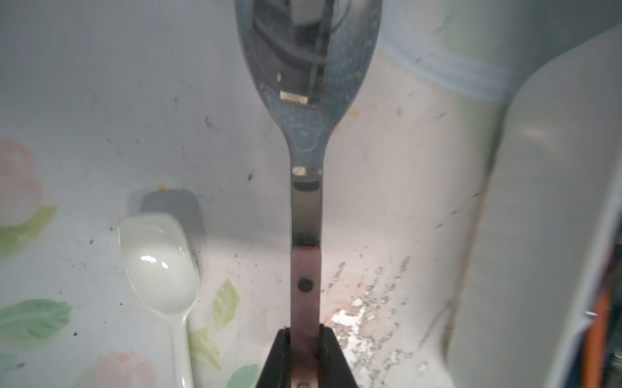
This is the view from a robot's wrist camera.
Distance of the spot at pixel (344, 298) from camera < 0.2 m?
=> yes
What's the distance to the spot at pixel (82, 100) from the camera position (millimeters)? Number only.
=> 121
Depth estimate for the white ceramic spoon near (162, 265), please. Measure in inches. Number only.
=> 4.9
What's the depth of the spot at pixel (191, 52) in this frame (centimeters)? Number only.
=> 12.2
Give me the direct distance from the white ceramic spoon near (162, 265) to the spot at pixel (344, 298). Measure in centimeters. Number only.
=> 11.6
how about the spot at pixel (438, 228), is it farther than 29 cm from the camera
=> no
